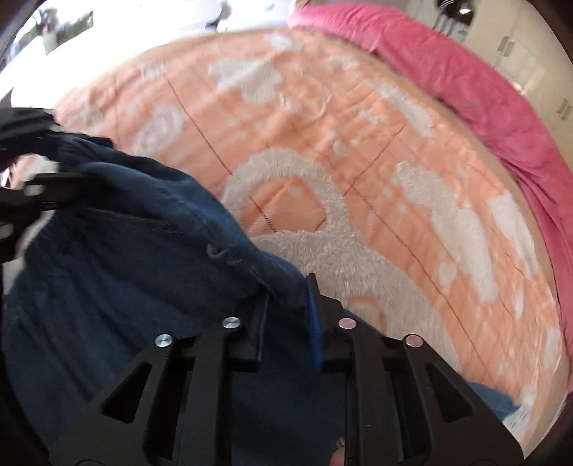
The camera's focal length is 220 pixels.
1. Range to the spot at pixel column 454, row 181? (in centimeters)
About 21.5 centimeters
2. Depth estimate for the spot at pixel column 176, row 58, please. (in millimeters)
About 263 millimeters
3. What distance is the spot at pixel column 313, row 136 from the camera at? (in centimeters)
About 20.0 centimeters
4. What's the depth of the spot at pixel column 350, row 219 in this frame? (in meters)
About 0.163 meters
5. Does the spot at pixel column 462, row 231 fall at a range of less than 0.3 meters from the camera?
Yes
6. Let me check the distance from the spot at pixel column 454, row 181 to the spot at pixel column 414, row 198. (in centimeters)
About 9.7 centimeters
